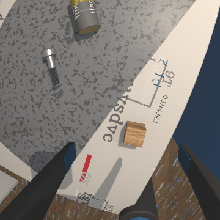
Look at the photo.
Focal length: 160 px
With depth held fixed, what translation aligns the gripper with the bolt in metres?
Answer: Left by 0.116 m and up by 0.067 m
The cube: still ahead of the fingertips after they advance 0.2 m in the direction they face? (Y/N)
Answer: N
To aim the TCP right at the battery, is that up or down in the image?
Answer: Up
